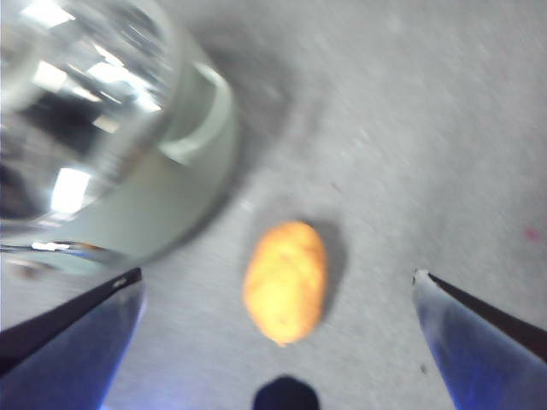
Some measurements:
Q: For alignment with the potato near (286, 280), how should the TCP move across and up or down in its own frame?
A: Right: 0.5 cm / down: 8.6 cm
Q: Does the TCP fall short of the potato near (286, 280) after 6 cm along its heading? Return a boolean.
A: True
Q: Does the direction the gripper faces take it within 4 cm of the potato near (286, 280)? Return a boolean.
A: False
